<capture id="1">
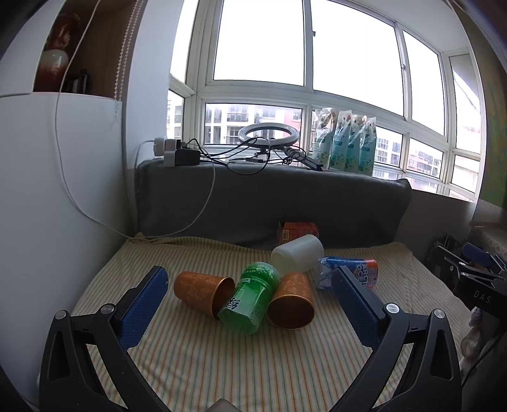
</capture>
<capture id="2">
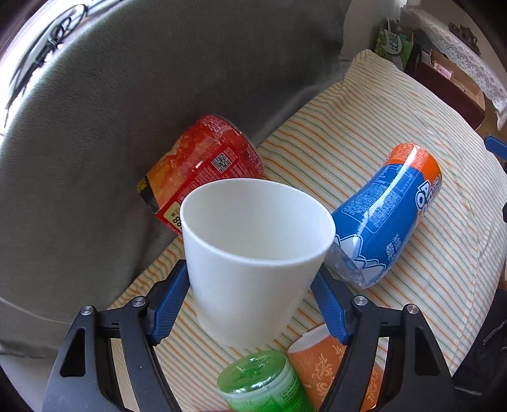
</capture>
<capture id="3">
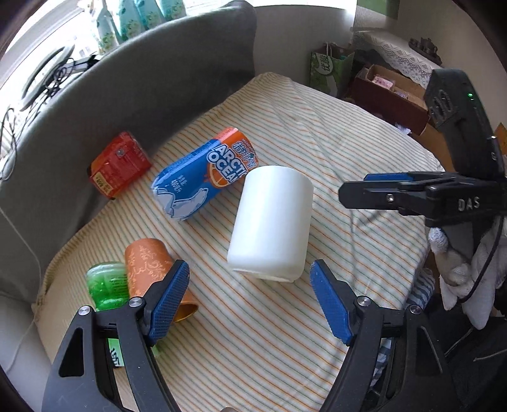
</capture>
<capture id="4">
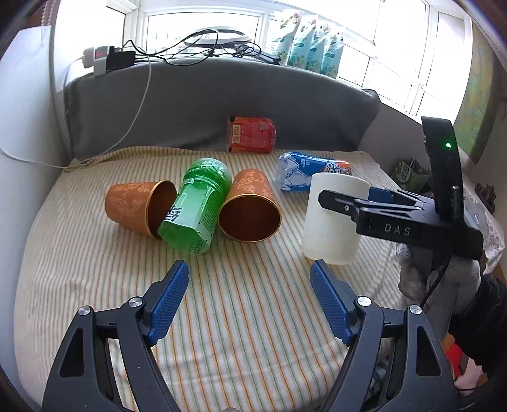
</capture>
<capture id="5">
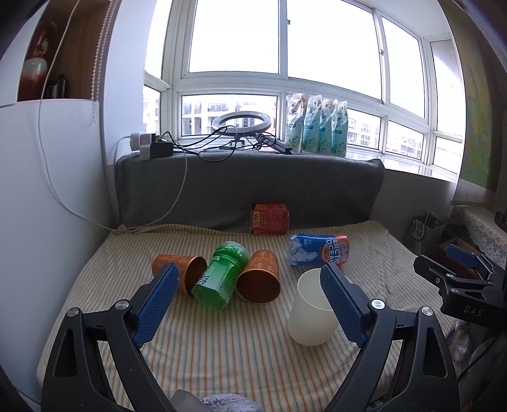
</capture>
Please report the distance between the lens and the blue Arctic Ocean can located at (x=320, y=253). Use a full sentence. The depth of the blue Arctic Ocean can located at (x=320, y=253) is 36.0cm.
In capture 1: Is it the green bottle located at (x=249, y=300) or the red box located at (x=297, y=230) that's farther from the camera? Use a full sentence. Depth comparison of the green bottle located at (x=249, y=300) and the red box located at (x=297, y=230): the farther is the red box.
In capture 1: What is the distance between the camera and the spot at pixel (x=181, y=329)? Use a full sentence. The z-distance from the camera to the spot at pixel (x=181, y=329) is 24.3cm.
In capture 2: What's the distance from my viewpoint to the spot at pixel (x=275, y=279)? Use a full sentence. Relative to the camera, the spot at pixel (x=275, y=279) sits at a depth of 6.4cm.
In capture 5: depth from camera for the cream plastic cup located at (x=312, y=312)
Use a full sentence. The z-distance from the camera to the cream plastic cup located at (x=312, y=312) is 18.9cm.
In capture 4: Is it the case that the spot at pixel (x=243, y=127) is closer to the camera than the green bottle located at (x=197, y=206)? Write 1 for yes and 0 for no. 0
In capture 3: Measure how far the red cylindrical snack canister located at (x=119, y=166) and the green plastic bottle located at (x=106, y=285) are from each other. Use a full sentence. Between the red cylindrical snack canister located at (x=119, y=166) and the green plastic bottle located at (x=106, y=285), the distance is 17.5cm.
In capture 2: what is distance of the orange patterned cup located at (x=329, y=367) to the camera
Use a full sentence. The estimated depth of the orange patterned cup located at (x=329, y=367) from the camera is 9.0cm.
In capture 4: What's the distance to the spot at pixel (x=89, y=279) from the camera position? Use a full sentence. The z-distance from the camera to the spot at pixel (x=89, y=279) is 16.3cm.
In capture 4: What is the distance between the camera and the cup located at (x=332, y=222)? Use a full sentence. The distance from the camera to the cup located at (x=332, y=222) comes out to 18.4cm.
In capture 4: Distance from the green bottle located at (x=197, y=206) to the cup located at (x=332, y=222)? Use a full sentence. The distance from the cup located at (x=332, y=222) to the green bottle located at (x=197, y=206) is 14.1cm.
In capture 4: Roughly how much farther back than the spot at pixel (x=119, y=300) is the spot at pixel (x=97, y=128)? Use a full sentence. Depth-wise, the spot at pixel (x=97, y=128) exceeds the spot at pixel (x=119, y=300) by 14.7cm.
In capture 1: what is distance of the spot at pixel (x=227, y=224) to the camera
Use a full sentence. The picture puts the spot at pixel (x=227, y=224) at a depth of 49.5cm.
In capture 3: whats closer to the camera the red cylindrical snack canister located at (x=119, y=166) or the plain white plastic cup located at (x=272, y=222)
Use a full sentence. Out of the red cylindrical snack canister located at (x=119, y=166) and the plain white plastic cup located at (x=272, y=222), closest to the camera is the plain white plastic cup.
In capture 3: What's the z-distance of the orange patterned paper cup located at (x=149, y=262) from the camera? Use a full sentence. The depth at the orange patterned paper cup located at (x=149, y=262) is 16.7cm.
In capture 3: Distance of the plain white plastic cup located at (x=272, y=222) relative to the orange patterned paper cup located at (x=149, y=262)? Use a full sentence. distance from the orange patterned paper cup located at (x=149, y=262) to the plain white plastic cup located at (x=272, y=222) is roughly 12.4cm
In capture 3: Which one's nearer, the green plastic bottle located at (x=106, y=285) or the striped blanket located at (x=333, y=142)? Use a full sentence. Of the green plastic bottle located at (x=106, y=285) and the striped blanket located at (x=333, y=142), nearest the camera position is the green plastic bottle.
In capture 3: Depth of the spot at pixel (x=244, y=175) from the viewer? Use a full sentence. The depth at the spot at pixel (x=244, y=175) is 23.9cm.
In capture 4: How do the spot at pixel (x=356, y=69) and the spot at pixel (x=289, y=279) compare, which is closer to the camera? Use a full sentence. In the depth comparison of the spot at pixel (x=356, y=69) and the spot at pixel (x=289, y=279), the closer one is the spot at pixel (x=289, y=279).
